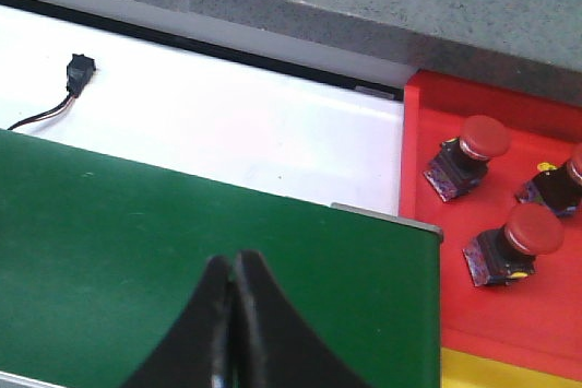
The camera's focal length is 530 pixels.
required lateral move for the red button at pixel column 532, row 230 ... right
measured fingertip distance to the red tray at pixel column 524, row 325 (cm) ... 37
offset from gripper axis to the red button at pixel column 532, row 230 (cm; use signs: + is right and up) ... [20, -11]
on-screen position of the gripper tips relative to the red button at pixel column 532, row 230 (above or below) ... below
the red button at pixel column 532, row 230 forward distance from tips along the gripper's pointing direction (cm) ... 22
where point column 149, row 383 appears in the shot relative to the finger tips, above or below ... below
